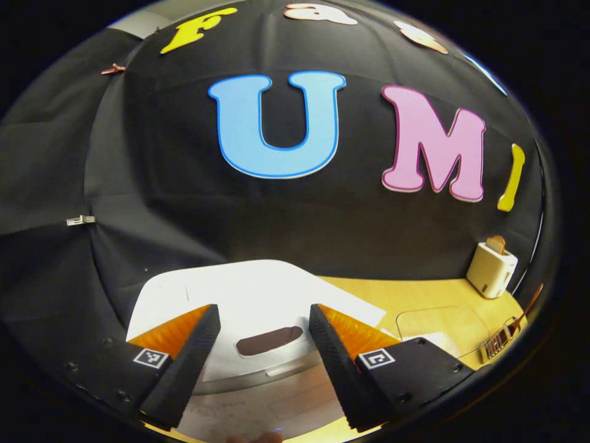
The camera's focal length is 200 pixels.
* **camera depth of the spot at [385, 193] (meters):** 0.450
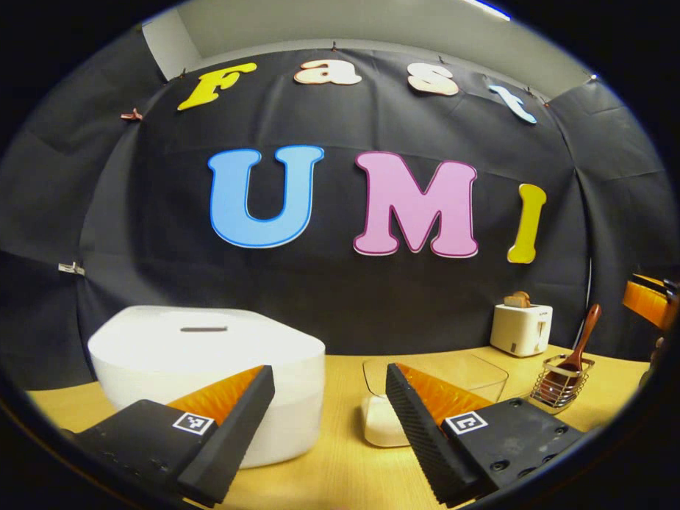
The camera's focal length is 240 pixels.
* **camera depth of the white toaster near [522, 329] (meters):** 0.506
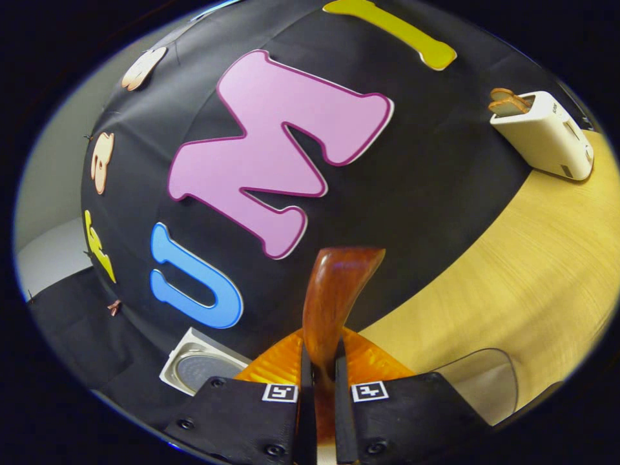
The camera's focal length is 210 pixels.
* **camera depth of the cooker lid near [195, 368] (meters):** 0.296
